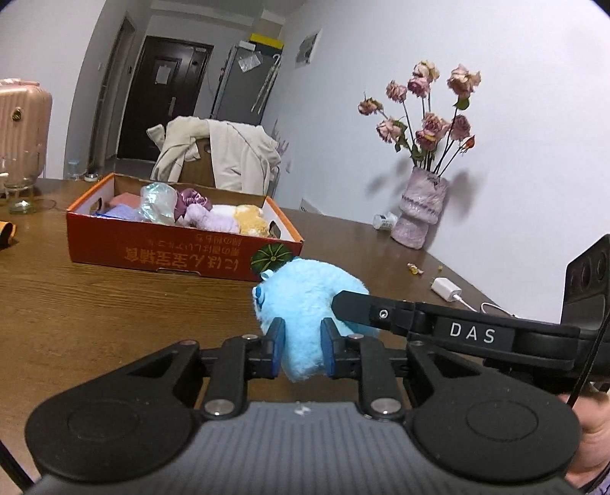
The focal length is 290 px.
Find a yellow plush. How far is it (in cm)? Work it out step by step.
Position in the image: (248, 215)
Opposite edges: (236, 221), (266, 221)
Span in the image = 266 - 236 = 30 px
Physical span ~ 5.0 cm
Depth = focal length * physical span / span in the image = 290 * 5.0 / 30 = 48.3 cm
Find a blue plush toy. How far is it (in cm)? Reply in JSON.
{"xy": [299, 293], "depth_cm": 16.8}
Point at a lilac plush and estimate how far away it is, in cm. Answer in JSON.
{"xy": [198, 217], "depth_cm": 41.3}
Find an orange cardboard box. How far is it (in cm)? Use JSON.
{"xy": [105, 241], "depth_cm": 29.2}
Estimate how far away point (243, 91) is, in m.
2.637
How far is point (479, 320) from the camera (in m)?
0.100
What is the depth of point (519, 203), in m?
0.581
